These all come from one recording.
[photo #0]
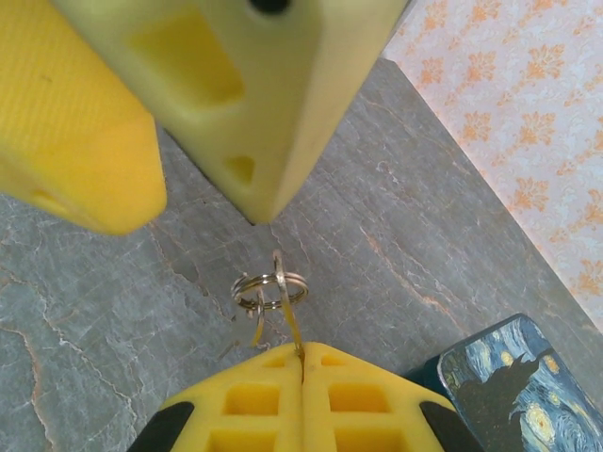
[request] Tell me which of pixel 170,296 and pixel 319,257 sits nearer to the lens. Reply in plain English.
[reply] pixel 170,296
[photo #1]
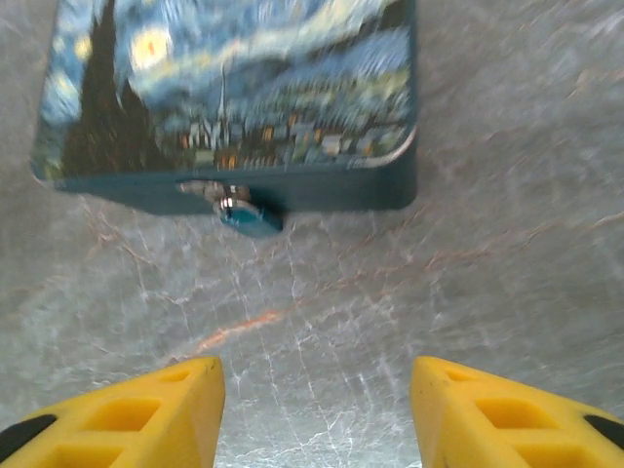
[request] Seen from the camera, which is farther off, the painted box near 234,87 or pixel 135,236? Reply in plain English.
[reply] Pixel 135,236 sits farther back.
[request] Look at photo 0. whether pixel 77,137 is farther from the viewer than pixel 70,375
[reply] No
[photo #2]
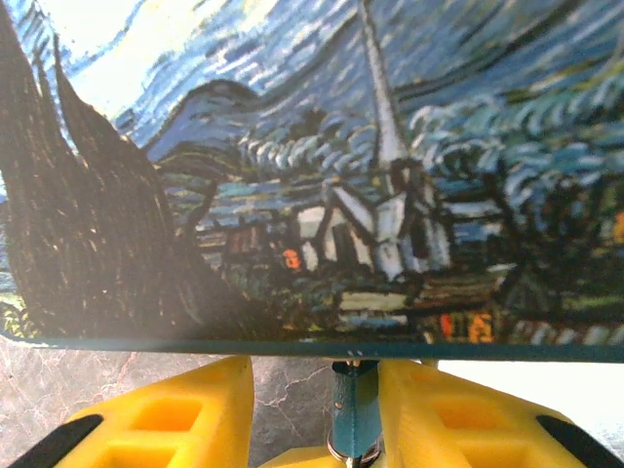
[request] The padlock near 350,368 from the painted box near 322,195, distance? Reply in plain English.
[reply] Estimated: 5 centimetres.
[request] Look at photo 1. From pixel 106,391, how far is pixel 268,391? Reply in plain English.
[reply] It comes to 14 centimetres.
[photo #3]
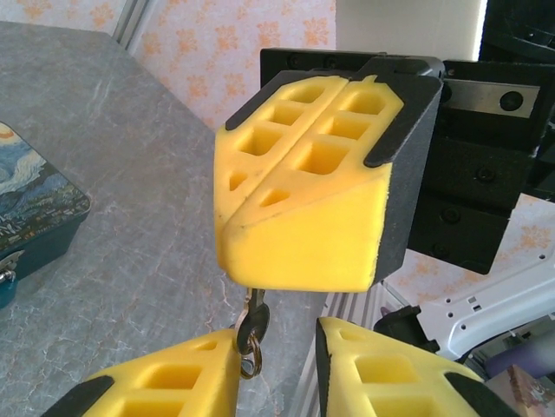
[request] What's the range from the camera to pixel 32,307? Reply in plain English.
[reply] 31 centimetres from the camera.
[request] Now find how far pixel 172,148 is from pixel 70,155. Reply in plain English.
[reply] Around 18 centimetres, point to point.
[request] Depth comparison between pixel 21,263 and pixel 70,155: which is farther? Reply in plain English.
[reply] Pixel 70,155 lies farther out.
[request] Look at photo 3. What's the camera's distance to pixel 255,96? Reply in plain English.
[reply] Roughly 11 centimetres from the viewpoint.
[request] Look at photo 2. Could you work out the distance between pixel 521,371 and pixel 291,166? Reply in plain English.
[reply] ~10 centimetres
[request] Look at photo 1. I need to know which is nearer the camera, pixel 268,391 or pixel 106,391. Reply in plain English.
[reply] Looks like pixel 106,391.
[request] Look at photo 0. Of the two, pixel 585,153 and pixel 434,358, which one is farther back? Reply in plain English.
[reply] Pixel 585,153 is further.
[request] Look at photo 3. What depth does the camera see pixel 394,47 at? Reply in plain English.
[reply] Its depth is about 12 centimetres.
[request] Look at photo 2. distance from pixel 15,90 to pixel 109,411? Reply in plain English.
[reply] ~6 centimetres
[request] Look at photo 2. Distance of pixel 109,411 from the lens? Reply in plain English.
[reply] The camera is 6 centimetres from pixel 109,411.
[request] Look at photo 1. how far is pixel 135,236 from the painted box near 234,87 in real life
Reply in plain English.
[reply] About 14 centimetres apart.
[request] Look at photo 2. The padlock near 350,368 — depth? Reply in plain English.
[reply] Looks like 9 centimetres.
